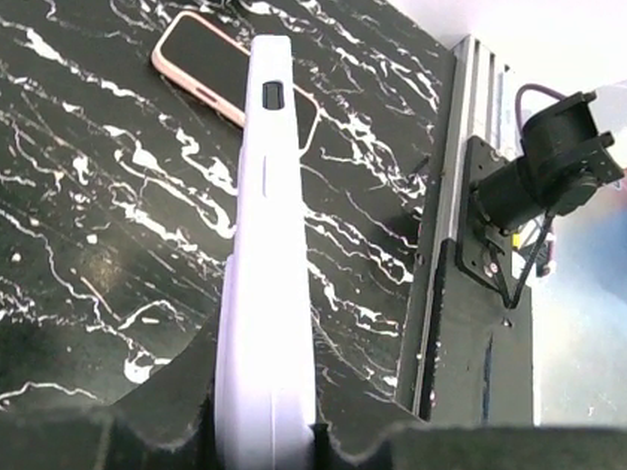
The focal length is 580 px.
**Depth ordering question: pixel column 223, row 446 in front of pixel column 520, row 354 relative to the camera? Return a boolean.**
true

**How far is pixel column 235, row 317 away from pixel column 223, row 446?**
0.7 in

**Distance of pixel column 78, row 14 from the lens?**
17.5 in

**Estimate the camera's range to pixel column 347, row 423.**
3.1 in

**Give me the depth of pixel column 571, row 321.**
25.6 in

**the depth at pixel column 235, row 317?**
3.3 in

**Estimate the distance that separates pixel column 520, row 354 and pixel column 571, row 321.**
4.7 in

